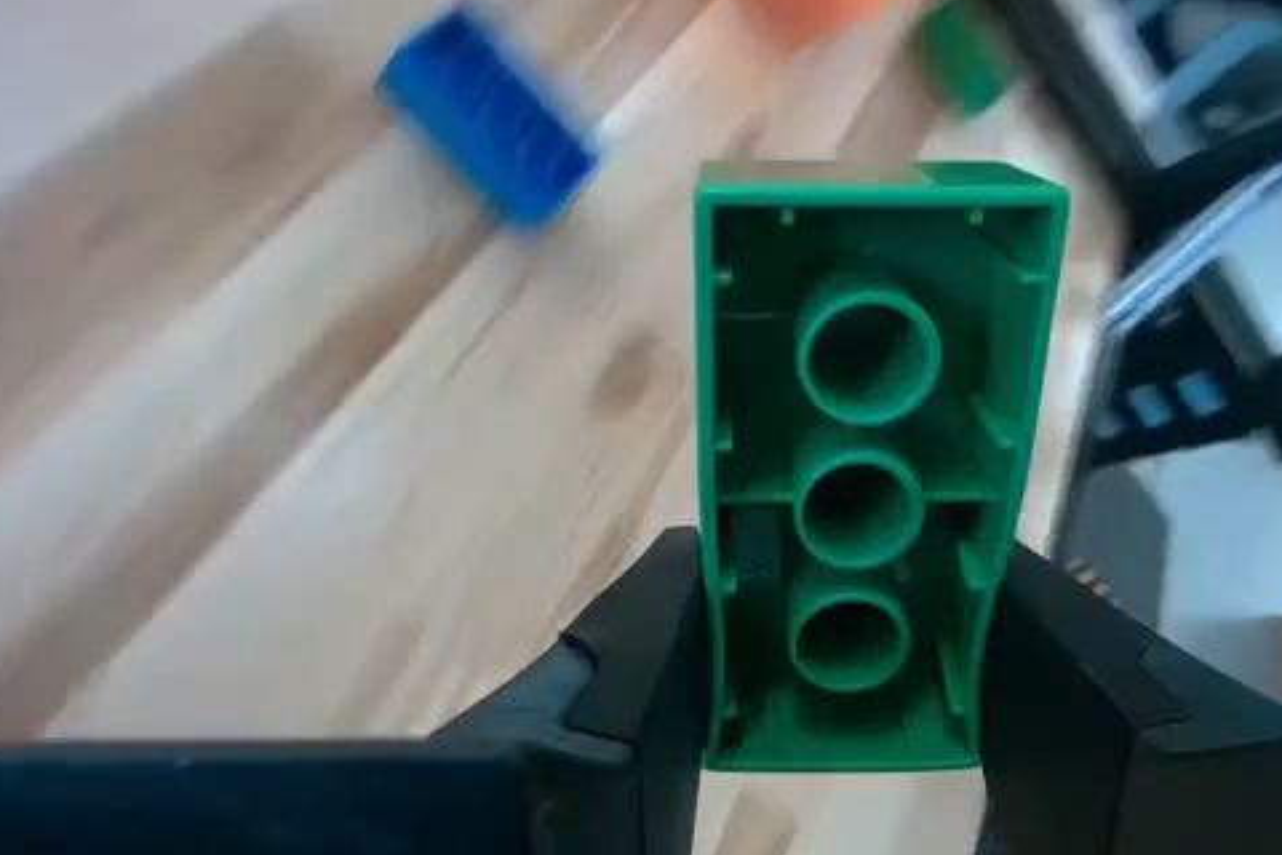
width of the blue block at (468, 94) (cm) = 3.7
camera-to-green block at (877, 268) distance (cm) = 8.5
